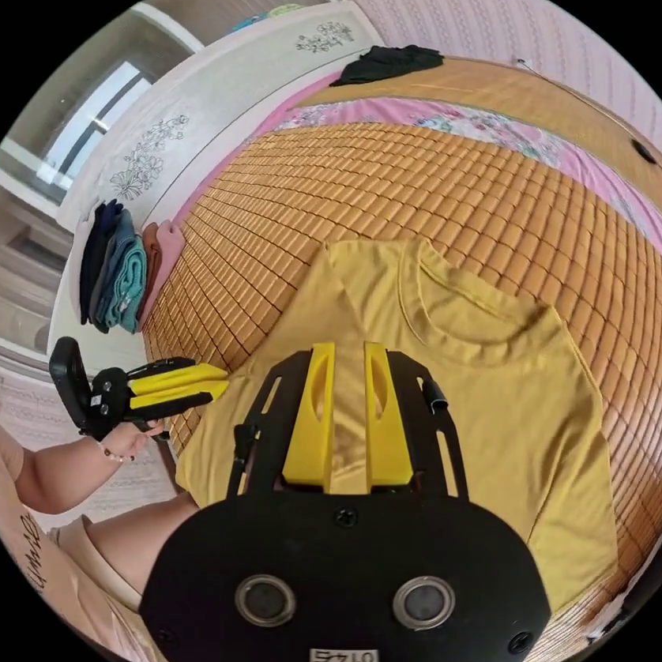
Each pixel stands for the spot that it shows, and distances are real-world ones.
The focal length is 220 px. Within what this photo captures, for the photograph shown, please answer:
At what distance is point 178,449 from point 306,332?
0.38 meters

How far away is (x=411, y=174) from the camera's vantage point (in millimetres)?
292

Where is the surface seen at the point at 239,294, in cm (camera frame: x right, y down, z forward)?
(-15.7, -6.4, 36.3)

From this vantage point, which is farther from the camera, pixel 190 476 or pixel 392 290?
pixel 190 476

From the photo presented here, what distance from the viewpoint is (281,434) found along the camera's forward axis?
0.07 metres

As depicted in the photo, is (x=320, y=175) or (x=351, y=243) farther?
(x=320, y=175)

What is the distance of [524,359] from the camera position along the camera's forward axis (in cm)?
16.9

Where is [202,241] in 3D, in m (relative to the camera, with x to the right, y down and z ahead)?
(-0.342, -0.238, 0.512)

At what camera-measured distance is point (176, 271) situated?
537 mm

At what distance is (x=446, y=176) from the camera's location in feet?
0.88

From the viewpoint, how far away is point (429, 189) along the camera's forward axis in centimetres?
26.9

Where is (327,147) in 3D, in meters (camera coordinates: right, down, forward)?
(-0.017, -0.429, 0.419)

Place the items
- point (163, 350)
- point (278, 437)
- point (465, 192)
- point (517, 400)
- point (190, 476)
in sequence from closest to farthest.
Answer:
point (278, 437) → point (517, 400) → point (465, 192) → point (190, 476) → point (163, 350)

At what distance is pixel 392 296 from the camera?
0.828 ft

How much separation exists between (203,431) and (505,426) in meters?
0.44

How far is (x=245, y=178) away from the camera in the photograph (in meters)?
0.54

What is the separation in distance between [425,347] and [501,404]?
10.2 centimetres

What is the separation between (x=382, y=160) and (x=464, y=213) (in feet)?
0.65

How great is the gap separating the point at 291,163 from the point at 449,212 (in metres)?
0.41

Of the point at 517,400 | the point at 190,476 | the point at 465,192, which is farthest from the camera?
the point at 190,476

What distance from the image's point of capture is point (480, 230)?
0.721ft

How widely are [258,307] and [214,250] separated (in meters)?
0.26

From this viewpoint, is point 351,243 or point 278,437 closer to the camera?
point 278,437
